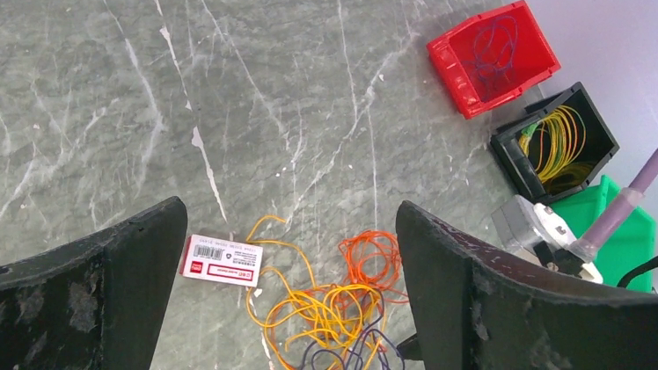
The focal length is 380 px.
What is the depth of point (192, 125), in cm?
38.7
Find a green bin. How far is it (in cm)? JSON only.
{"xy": [625, 251], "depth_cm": 55.9}
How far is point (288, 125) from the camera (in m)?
0.433
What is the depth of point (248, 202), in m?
0.391
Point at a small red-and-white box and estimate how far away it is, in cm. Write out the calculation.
Pixel: (219, 260)
Endpoints: (217, 281), (225, 241)
Span in pixels = √((225 − 217)² + (281 − 241)²) = 41 px
Physical span ≈ 3.7 cm
Distance = focal length × physical span ÷ span in pixels = 380 × 3.7 ÷ 41 = 34.3 cm
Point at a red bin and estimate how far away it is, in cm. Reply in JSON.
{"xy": [493, 58], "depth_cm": 59.3}
